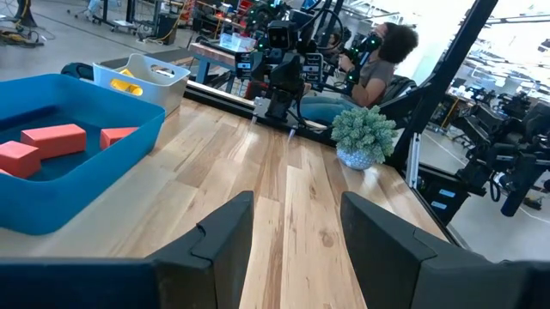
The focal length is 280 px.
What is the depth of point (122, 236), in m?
0.288
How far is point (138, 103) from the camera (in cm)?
44.6
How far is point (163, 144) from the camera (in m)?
0.482
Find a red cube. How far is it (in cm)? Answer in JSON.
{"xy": [60, 140], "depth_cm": 35.2}
